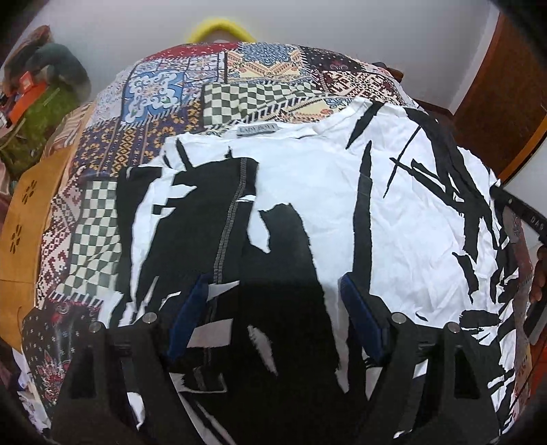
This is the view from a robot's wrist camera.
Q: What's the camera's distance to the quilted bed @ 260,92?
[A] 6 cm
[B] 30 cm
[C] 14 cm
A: [B]
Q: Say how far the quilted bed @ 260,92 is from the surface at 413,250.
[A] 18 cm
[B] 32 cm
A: [B]
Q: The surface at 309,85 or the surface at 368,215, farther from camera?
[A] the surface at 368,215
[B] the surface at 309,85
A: [B]
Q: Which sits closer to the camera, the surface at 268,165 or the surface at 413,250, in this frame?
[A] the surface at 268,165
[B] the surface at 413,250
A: [B]
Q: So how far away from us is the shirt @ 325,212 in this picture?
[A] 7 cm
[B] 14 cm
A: [B]
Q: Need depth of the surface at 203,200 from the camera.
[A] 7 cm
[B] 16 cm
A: [B]
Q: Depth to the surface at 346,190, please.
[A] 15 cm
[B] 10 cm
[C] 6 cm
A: [A]
